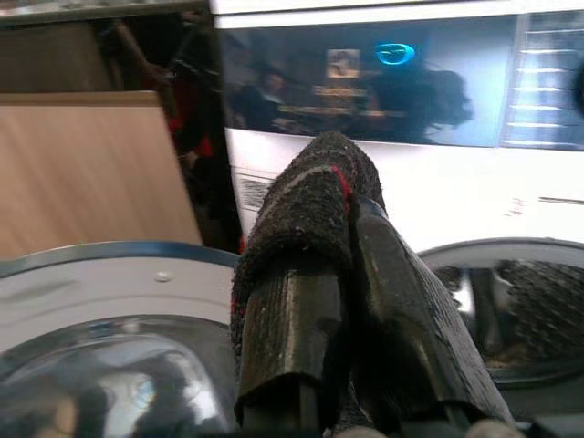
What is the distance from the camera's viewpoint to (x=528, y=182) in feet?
0.92

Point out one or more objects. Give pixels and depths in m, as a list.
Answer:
- dark cloth (307, 205): 0.065 m

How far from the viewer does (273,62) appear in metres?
0.29

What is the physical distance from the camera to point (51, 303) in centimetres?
31.1

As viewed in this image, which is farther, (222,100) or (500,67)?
(222,100)

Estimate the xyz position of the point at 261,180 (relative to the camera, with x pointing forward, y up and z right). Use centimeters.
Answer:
(34.6, 3.2, -2.9)

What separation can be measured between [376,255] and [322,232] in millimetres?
10

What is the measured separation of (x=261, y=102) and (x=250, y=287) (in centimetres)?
27.0

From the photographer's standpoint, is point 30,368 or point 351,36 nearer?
point 351,36

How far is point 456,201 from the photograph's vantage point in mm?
306

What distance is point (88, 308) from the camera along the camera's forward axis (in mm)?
324

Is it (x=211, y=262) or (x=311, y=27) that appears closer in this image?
(x=311, y=27)

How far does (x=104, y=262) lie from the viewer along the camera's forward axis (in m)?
0.30

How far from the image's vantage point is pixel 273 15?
0.28 meters

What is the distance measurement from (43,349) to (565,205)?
46.1 cm

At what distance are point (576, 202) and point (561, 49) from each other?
4.65 inches

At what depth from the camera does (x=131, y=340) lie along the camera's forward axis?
350mm

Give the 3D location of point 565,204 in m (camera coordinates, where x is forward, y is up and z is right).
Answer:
(0.290, 0.008, 0.215)
